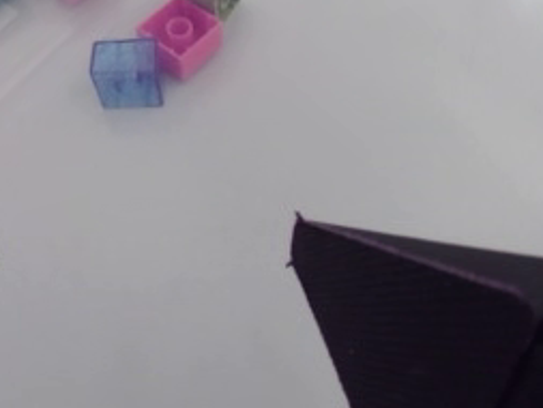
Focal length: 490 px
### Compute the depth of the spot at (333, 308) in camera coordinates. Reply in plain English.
The camera's distance to the spot at (333, 308) comes out to 95 millimeters.

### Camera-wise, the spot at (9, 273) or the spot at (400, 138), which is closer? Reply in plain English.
Out of the spot at (9, 273) and the spot at (400, 138), closest to the camera is the spot at (9, 273).

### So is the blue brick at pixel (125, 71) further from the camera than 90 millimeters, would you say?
yes

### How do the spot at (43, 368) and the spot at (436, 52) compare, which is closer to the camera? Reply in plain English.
The nearer to the camera, of the spot at (43, 368) and the spot at (436, 52), is the spot at (43, 368).

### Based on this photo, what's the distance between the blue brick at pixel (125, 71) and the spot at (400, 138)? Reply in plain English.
The distance from the blue brick at pixel (125, 71) to the spot at (400, 138) is 139 millimeters.

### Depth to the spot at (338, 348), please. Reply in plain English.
The camera's distance to the spot at (338, 348) comes out to 96 millimeters.

